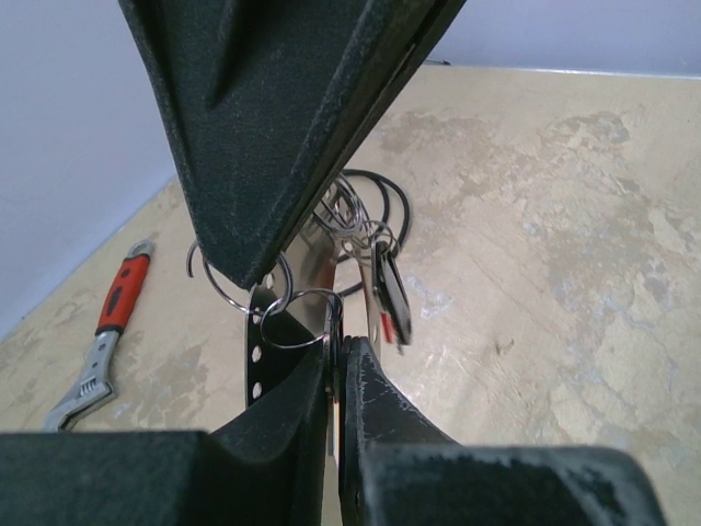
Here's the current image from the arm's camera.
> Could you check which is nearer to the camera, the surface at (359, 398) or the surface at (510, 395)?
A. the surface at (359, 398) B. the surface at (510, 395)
A.
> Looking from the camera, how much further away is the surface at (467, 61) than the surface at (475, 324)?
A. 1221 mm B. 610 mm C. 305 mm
C.
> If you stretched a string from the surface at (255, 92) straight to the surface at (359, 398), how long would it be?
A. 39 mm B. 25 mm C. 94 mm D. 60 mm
D.
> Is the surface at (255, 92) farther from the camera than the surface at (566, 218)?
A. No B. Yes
A.
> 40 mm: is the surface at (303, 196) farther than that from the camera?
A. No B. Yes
B.
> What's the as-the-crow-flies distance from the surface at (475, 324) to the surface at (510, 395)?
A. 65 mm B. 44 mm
A.
